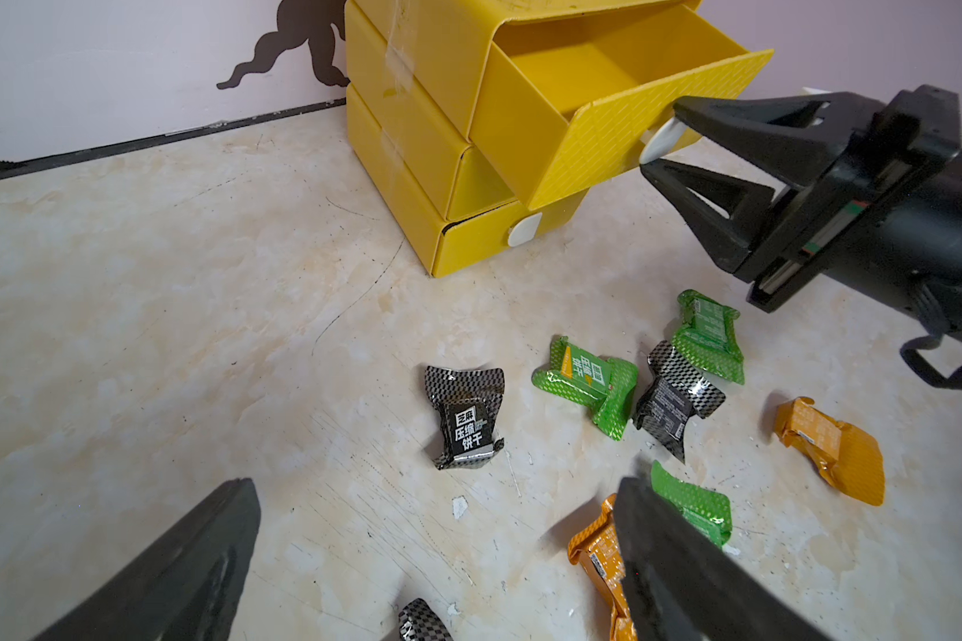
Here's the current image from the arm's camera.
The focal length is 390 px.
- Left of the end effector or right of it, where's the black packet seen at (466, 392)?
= right
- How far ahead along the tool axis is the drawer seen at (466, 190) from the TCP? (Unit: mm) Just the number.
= 224
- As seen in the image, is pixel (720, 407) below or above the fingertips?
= above
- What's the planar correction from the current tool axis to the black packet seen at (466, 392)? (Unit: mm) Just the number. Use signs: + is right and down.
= [33, 130]
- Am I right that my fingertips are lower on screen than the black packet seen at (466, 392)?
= yes
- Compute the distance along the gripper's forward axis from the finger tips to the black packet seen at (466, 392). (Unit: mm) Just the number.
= 182
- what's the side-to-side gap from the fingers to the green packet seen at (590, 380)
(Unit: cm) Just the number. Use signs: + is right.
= 13.8
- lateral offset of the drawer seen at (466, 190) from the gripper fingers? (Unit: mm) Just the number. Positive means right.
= 30
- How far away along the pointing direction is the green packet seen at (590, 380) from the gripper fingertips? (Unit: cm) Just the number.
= 19.5
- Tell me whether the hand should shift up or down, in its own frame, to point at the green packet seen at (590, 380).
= down
